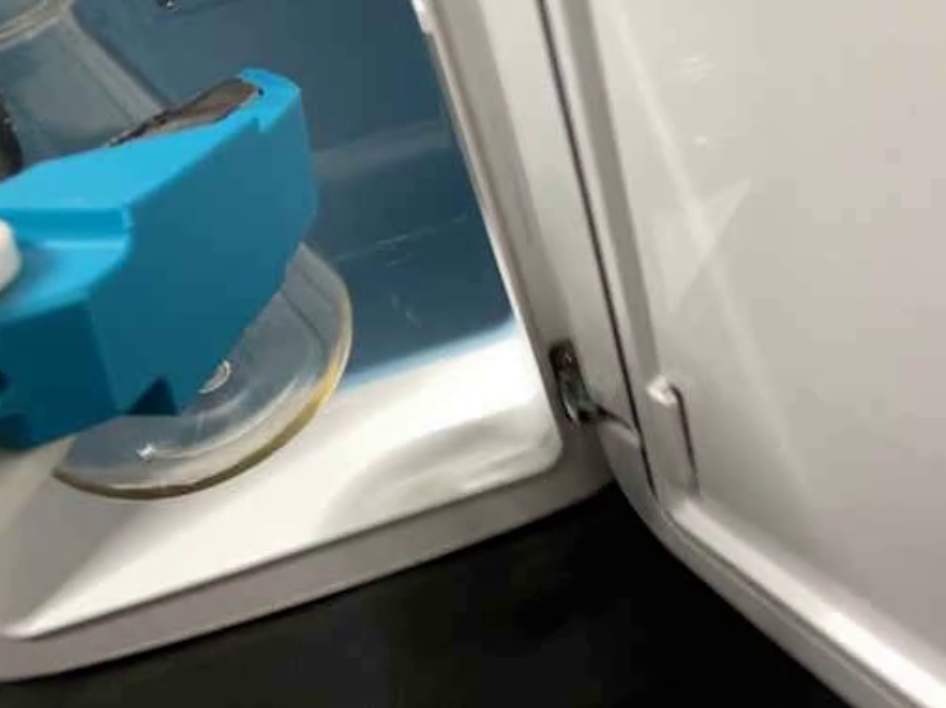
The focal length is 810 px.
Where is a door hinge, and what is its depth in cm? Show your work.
Location: (576, 399)
Edges: (551, 349), (592, 422)
Span in pixels = √((592 − 551)² + (422 − 349)²) = 84 px
True span ≈ 2.9 cm
Depth = focal length × true span / span in pixels = 810 × 2.9 / 84 = 28.0 cm
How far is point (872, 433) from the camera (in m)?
0.175
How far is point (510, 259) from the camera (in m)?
0.263
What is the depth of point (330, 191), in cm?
44.4
